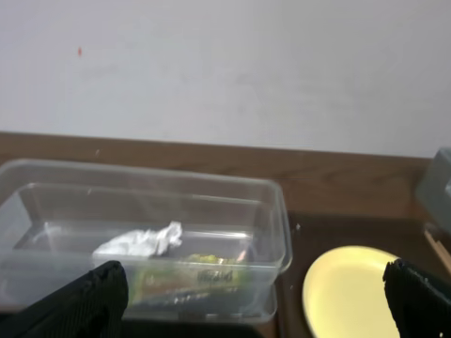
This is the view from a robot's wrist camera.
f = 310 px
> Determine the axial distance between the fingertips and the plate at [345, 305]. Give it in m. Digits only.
0.182
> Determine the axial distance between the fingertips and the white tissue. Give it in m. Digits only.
0.206
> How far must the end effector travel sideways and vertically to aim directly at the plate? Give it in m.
0.107 to the right, 0.232 down
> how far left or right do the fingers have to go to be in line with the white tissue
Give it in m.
0.134 to the left
